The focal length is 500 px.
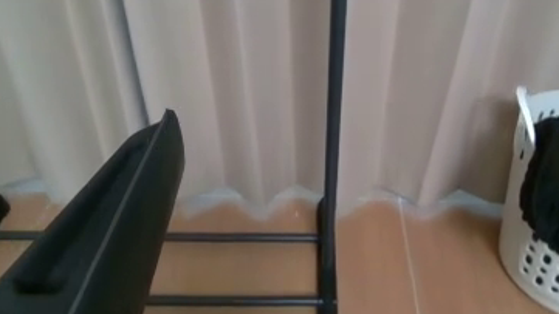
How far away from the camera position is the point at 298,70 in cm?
101.7

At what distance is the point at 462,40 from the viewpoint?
878 millimetres

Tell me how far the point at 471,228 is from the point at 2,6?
1.025 meters

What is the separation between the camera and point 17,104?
3.390ft

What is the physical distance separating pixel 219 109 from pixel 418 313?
57.1 centimetres

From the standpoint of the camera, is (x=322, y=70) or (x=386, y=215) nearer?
(x=322, y=70)

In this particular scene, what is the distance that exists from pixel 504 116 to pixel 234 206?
0.634 meters

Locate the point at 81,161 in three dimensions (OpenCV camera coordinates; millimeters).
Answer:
(-427, 10, 1151)

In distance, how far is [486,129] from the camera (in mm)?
1049

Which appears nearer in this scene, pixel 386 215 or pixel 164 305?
pixel 164 305

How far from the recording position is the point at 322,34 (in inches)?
36.56

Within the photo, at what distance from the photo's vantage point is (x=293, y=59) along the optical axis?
1007 mm

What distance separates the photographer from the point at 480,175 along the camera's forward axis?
1.120 meters

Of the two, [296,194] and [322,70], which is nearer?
[322,70]

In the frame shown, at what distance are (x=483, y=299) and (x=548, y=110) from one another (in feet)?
1.321

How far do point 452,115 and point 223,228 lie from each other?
0.557 m

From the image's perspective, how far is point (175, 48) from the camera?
3.152ft

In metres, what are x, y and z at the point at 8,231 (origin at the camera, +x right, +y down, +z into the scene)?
(-0.591, 0.164, 1.172)

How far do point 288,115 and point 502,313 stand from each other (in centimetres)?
58.8

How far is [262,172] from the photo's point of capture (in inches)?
43.40

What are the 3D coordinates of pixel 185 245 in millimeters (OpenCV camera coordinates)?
(-198, 190, 1111)
